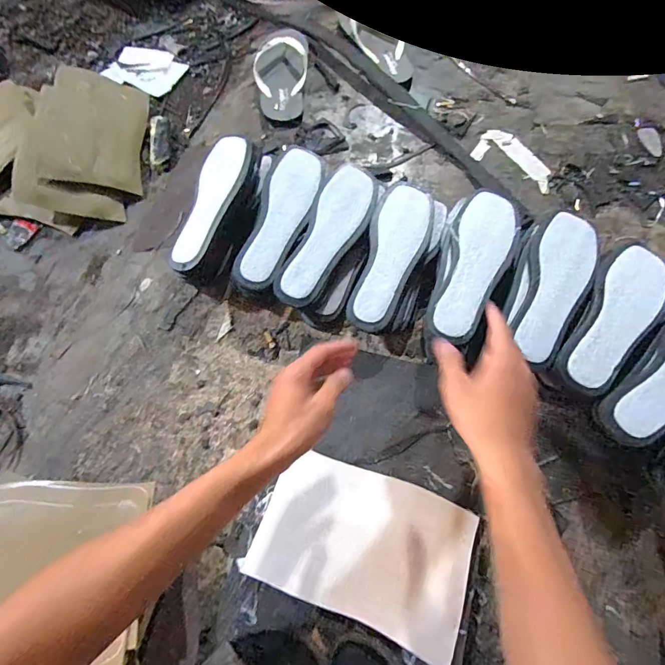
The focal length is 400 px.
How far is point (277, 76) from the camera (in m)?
0.761
